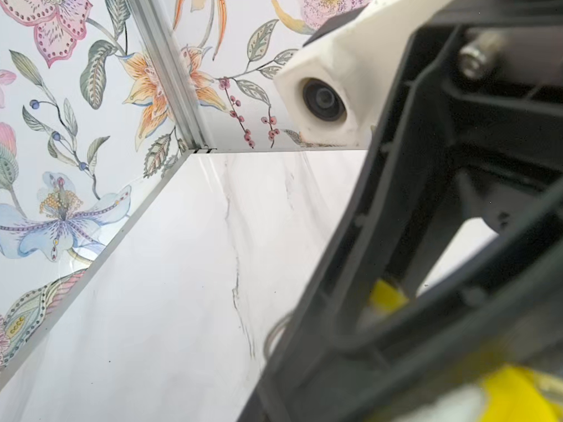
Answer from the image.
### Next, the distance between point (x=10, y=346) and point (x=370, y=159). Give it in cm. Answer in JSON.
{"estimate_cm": 59.0}

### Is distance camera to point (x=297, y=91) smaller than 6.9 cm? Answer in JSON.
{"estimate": false}

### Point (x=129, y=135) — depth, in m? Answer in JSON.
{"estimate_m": 0.689}

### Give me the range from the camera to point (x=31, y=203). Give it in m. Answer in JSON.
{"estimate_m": 0.548}

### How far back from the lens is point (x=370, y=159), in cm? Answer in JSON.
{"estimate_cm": 7.3}

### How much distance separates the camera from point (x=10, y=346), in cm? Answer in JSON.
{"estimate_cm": 52.3}

